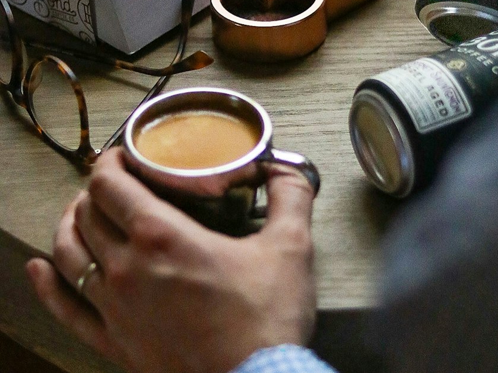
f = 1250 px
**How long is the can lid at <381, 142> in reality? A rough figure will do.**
6 centimetres

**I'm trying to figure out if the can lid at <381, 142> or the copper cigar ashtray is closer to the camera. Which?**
the can lid

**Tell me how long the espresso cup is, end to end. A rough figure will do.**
9 centimetres

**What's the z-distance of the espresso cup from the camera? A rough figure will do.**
60 centimetres

